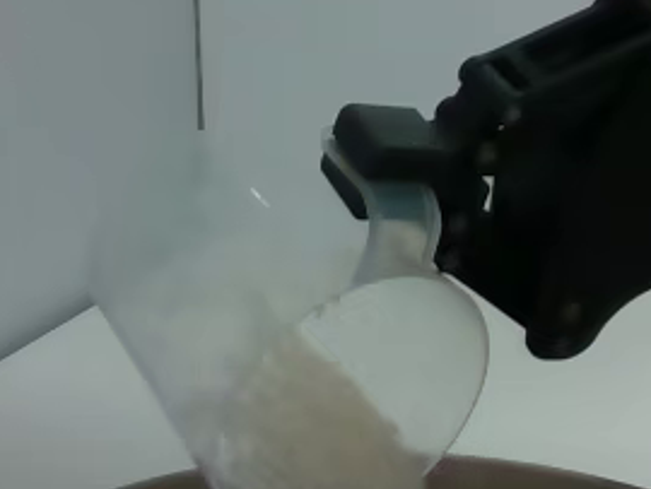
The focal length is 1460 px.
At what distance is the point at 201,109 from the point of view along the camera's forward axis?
92.4 centimetres

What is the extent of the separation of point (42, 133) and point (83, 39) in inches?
2.51

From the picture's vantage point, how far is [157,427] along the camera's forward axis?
637 mm

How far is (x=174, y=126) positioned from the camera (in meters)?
0.894

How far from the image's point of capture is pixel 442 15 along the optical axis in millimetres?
863

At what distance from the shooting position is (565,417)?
64.6cm

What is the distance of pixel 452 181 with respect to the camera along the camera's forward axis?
1.114 feet

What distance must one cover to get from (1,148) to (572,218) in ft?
1.459

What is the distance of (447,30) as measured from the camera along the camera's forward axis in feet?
2.838

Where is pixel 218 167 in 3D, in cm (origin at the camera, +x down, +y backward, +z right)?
(-4.9, -92.9, -6.8)

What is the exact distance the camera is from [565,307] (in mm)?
346

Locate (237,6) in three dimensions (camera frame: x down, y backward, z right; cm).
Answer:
(-14.7, -90.0, -5.4)

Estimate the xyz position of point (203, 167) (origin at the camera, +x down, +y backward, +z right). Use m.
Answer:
(-0.049, -0.921, -0.076)

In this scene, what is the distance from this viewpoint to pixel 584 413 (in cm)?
64.8
